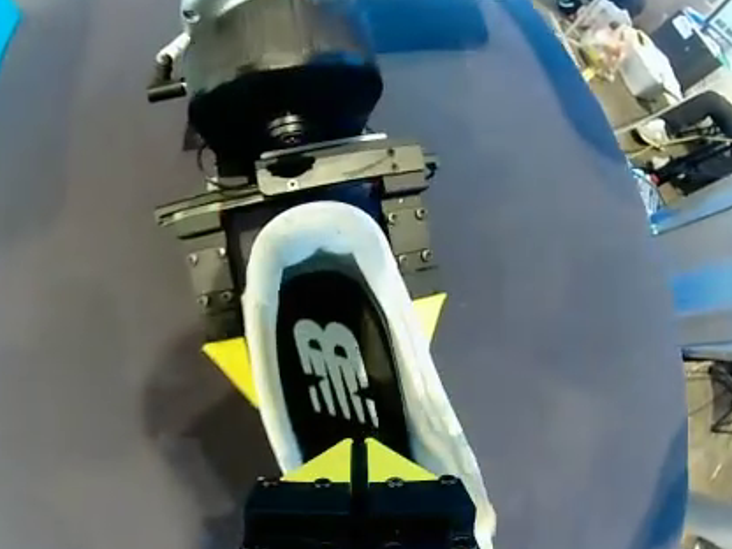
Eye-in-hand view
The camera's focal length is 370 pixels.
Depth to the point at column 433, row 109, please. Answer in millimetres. 267
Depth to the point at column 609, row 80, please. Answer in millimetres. 1475
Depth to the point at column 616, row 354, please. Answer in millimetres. 253
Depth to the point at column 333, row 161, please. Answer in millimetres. 157
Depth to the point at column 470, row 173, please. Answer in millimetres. 260
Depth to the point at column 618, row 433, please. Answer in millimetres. 239
